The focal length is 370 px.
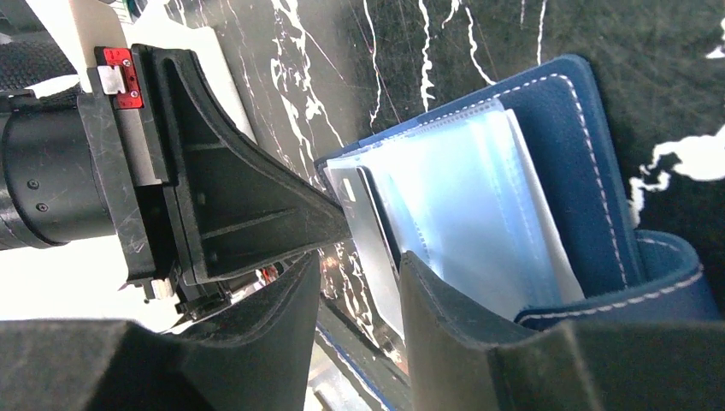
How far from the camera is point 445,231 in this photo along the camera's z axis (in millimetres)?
126

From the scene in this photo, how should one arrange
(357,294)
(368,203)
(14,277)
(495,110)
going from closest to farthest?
(495,110) < (368,203) < (357,294) < (14,277)

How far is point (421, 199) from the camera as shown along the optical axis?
134mm

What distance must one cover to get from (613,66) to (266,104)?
218 mm

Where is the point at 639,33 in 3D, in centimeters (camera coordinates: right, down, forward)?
(5.1, -3.3, 6.8)

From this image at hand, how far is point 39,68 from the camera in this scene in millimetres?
141

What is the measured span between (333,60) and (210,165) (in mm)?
70

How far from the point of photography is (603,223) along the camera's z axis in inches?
3.37

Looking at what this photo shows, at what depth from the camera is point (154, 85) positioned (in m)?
0.135

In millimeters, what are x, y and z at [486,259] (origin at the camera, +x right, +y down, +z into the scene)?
(37, 15, 111)

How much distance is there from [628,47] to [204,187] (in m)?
0.156

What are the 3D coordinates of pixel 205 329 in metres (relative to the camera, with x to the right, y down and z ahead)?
(-0.030, 0.023, 0.070)

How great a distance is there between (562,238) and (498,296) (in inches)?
1.08

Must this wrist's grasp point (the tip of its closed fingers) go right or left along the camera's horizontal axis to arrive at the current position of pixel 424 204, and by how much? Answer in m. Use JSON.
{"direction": "right", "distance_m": 0.024}

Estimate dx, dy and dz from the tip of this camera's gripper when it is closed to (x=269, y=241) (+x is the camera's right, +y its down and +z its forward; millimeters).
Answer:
(-46, -3, 39)

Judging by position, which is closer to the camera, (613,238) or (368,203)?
(613,238)

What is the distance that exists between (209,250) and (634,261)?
0.159 metres

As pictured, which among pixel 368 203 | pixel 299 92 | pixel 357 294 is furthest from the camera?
pixel 357 294

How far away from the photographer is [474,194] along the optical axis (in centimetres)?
10.7

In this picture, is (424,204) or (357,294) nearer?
(424,204)

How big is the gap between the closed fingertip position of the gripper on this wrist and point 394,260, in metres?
0.018

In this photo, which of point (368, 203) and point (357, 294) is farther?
point (357, 294)

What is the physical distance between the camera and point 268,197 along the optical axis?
0.180 meters

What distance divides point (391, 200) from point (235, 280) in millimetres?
440

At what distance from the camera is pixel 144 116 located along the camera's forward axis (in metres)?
0.132

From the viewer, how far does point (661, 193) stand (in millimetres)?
77

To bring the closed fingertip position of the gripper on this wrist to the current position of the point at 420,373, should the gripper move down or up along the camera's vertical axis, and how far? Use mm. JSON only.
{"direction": "down", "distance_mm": 22}
